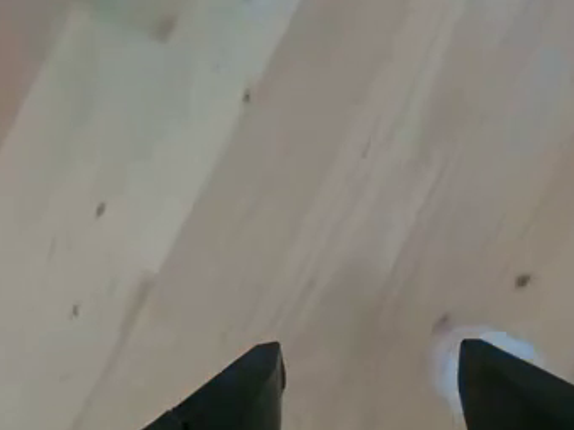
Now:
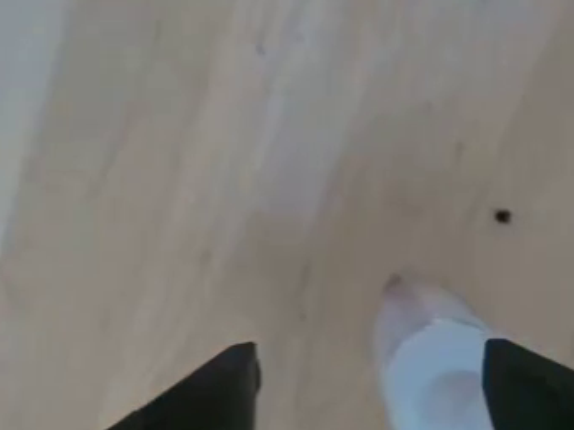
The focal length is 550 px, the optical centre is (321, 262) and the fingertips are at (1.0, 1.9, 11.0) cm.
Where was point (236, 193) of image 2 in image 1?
[334, 249]
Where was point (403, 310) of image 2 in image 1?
[447, 347]
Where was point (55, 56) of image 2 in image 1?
[225, 142]
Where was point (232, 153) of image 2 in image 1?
[336, 220]
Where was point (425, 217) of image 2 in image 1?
[469, 277]
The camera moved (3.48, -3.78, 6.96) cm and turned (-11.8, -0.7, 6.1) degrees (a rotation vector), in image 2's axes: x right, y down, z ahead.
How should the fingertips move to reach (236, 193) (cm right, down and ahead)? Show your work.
In image 1: (334, 249)
Lens distortion: small
With the camera's turn undone = (334, 249) rotated by (11.8, 0.7, -6.1) degrees = (334, 132)
Parallax in x = 334 − 236 = 98 px
Pixels from centre = 334 − 321 = 13 px
Depth = (focal length × move right − pixels from centre × move ahead) ÷ parallax = (550 × 3.48 − 13 × 6.96) ÷ 98 = (1914 − 90.48) ÷ 98 = 1823.52 ÷ 98 = 18.6 cm
Right of the camera = (x − centre x) × depth ÷ focal length = (236 − 321) × 18.6 ÷ 550 = -2.9 cm
Down from the camera = (y − centre y) × depth ÷ focal length = (193 − 262) × 18.6 ÷ 550 = -2.3 cm
Offset = (right, down, depth) − fingertips = (-2.9, -2.3, 18.6) − (1.0, 1.9, 11.0) = (-3.9, -4.2, 7.6) cm
Between the fingers? no
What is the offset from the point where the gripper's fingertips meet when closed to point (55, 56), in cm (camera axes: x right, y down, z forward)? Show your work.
In image 1: (225, 142)
Lens distortion: small
With the camera's turn undone = (225, 142) rotated by (11.8, 0.7, -6.1) degrees = (206, 28)
Parallax in x = 206 − 55 = 151 px
Pixels from centre = 206 − 321 = -115 px
Depth = (focal length × move right − pixels from centre × move ahead) ÷ parallax = (550 × 3.48 − (-115) × 6.96) ÷ 151 = (1914 − (-800.4)) ÷ 151 = 2714.4 ÷ 151 = 18.0 cm
Right of the camera ≈ -8.8 cm
Down from the camera ≈ -6.8 cm
Offset = (right, down, depth) − fingertips = (-8.8, -6.8, 18.0) − (1.0, 1.9, 11.0) = (-9.8, -8.7, 7.0) cm
Between the fingers? no
